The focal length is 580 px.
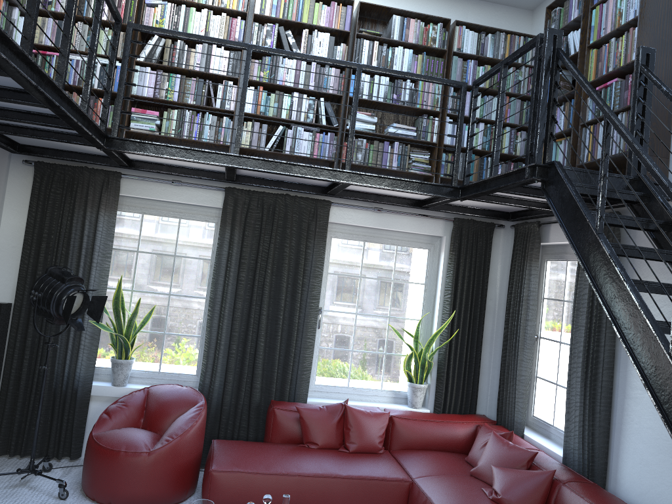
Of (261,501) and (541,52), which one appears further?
(261,501)

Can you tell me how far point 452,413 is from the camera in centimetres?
531

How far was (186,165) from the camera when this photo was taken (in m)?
4.88

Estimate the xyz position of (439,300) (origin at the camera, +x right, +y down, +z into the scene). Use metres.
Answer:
(0.96, 0.67, 5.41)

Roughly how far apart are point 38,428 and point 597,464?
12.6 ft

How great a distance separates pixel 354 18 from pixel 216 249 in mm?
2414

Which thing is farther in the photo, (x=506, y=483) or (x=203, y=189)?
(x=203, y=189)

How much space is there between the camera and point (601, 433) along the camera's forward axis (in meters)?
3.83

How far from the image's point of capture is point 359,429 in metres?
4.58

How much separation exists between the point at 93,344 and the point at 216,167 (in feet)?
5.82

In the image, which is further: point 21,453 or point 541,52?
point 21,453

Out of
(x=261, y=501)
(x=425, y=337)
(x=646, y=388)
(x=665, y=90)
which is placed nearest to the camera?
(x=646, y=388)

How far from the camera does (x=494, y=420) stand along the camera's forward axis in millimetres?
5080

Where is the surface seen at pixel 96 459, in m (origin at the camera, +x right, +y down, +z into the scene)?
(-1.66, 1.59, 4.01)

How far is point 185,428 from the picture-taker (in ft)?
13.7

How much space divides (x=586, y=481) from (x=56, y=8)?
206 inches

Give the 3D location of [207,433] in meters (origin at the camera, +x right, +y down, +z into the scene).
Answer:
(-1.08, 1.71, 4.85)

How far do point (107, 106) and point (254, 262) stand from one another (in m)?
1.76

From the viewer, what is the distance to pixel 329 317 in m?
5.37

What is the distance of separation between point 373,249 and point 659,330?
3241mm

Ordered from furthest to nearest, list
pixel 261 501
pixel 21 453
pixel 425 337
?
pixel 425 337 > pixel 21 453 > pixel 261 501

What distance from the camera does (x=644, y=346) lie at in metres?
2.45

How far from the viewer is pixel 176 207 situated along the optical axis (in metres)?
5.16
